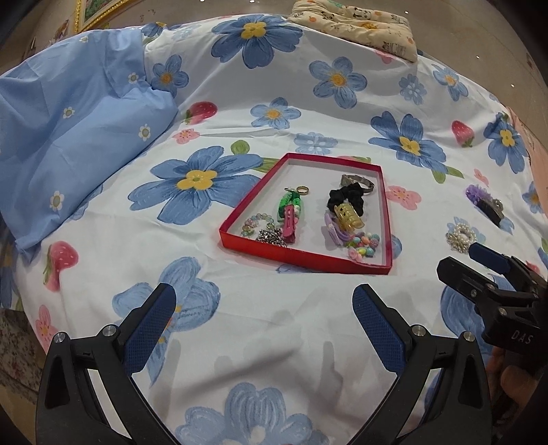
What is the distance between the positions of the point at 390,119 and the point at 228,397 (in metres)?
0.735

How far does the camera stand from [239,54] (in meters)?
0.474

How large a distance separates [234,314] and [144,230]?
21.8 cm

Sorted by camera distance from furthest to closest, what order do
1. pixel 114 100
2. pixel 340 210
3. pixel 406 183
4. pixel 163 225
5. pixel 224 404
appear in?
1. pixel 114 100
2. pixel 406 183
3. pixel 163 225
4. pixel 340 210
5. pixel 224 404

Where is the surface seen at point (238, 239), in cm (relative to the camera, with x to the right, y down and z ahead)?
(-3.1, 1.8, 25.3)

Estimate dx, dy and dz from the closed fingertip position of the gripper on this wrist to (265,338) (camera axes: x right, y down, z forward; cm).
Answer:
(0.1, 4.5, 0.4)

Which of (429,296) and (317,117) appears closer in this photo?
(429,296)

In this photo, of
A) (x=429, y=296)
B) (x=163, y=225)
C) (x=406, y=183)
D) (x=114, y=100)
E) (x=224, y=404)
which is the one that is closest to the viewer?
(x=224, y=404)

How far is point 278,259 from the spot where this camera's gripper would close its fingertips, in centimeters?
11.5

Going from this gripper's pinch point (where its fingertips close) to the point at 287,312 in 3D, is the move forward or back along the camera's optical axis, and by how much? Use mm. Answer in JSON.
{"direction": "forward", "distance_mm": 19}

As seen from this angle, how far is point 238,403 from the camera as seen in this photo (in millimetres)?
108

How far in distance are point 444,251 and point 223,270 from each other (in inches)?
12.12

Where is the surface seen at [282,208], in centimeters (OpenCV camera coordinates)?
(2.7, -2.5, 31.5)

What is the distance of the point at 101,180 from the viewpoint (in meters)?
0.396

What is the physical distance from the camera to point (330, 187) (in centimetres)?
37.6

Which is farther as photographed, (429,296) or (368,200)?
(368,200)

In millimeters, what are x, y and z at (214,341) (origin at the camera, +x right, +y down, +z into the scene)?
(-36, 84, 134)

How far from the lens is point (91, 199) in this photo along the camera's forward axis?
0.358 m

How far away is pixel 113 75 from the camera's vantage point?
45.1cm

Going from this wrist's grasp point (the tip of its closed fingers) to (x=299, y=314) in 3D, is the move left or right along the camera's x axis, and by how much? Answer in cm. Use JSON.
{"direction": "right", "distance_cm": 2.7}

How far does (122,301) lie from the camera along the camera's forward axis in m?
0.186

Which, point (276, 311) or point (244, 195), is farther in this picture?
point (244, 195)

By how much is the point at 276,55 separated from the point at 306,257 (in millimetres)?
579

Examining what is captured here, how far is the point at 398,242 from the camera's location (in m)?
0.251

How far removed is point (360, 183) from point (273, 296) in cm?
31.9

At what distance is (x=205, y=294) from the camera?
0.528 feet

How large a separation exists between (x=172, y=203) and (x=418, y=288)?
0.384 metres
